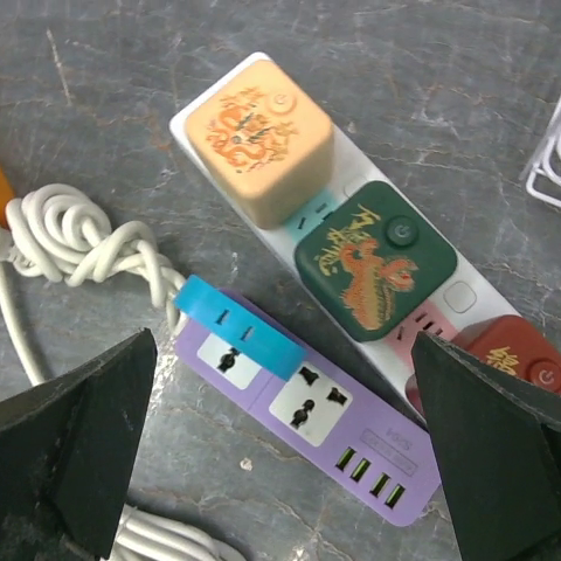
If something struck the dark green cube seen at <374, 260> on its right as seen in the photo, would the dark green cube seen at <374, 260> move toward the middle or the edge of the frame?
(1) the edge
(2) the middle
=> (2) the middle
If the picture loses rows of pixels from its bottom, does the dark green cube seen at <374, 260> outlast the purple power strip?
(1) yes
(2) no
=> (1) yes
